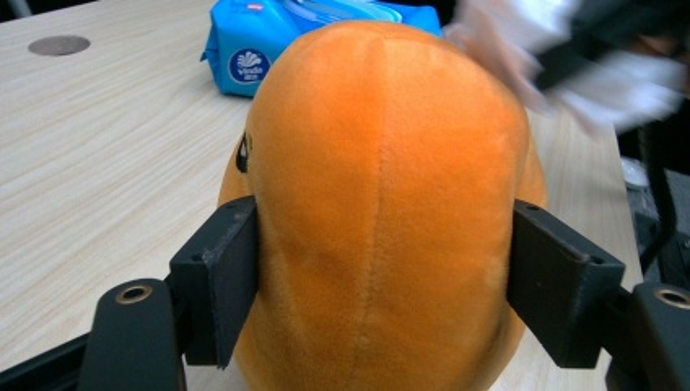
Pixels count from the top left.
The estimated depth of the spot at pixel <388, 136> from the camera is 68 millimeters.
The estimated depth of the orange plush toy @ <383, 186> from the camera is 68 millimeters.
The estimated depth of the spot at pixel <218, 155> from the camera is 251 millimeters.
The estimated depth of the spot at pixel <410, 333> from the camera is 69 millimeters.
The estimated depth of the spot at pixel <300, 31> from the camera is 273 millimeters.
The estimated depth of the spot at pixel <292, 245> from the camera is 75 millimeters.
